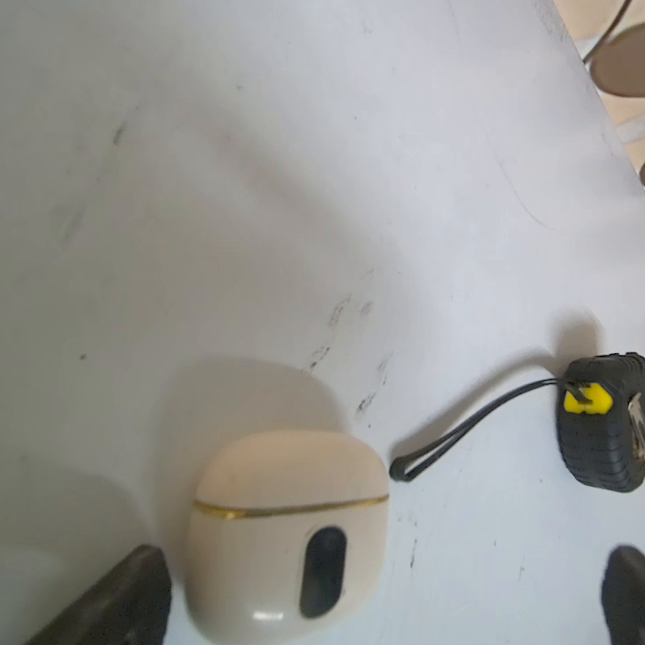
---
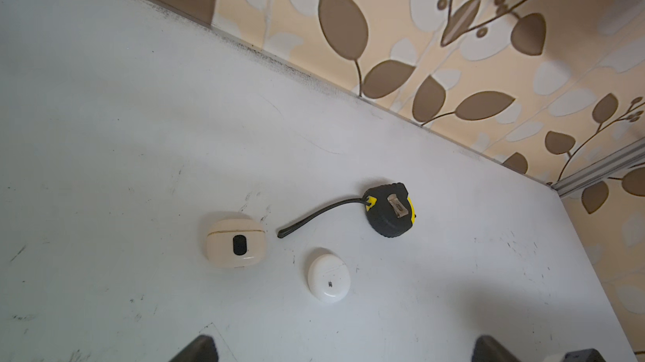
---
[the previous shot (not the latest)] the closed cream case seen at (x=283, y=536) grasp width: 5 centimeters
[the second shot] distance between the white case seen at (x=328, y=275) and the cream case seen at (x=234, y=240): 10 centimeters
